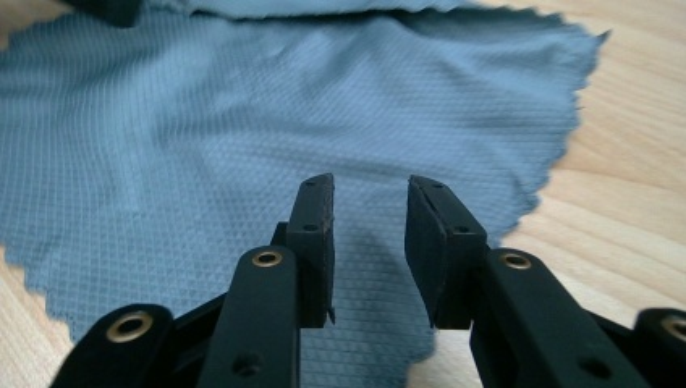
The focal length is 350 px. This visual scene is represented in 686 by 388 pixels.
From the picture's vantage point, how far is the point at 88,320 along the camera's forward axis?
0.108m

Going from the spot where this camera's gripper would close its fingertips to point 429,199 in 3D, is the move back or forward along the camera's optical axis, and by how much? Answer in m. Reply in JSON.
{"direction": "back", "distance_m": 0.028}

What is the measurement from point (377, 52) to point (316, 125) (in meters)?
0.057

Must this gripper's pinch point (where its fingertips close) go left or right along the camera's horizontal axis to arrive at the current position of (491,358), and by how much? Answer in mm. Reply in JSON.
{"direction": "right", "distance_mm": 18}

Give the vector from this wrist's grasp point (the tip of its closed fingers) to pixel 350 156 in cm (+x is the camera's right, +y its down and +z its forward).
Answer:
(-0.6, -2.2, 2.8)

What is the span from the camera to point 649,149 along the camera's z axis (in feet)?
0.466

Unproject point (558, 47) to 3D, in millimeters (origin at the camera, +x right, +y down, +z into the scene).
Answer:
(109, -74, 176)

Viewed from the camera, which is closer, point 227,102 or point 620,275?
point 620,275

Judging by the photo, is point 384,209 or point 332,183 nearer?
point 332,183

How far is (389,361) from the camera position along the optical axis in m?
0.102

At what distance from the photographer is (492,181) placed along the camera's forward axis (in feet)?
0.440

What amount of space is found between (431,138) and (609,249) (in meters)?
0.074

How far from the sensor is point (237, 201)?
130 mm

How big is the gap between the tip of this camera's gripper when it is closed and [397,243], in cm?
1.7

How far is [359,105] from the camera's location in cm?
15.5

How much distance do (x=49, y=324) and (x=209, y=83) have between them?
0.359 feet

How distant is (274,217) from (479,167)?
0.081 meters

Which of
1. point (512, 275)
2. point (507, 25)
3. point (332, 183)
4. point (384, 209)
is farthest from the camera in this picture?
point (507, 25)

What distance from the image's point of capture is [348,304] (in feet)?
0.362

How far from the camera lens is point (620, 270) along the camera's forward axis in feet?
0.379

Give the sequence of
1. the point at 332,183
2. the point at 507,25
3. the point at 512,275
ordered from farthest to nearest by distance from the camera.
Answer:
1. the point at 507,25
2. the point at 332,183
3. the point at 512,275

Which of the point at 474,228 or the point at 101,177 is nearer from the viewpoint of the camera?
the point at 474,228

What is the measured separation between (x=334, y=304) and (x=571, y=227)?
0.289ft

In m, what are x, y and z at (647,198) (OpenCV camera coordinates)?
(0.114, 0.002, 0.130)

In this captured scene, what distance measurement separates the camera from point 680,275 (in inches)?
4.51

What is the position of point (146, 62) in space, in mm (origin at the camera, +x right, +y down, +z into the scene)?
(-94, -63, 168)

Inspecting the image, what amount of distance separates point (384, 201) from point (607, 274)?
77mm
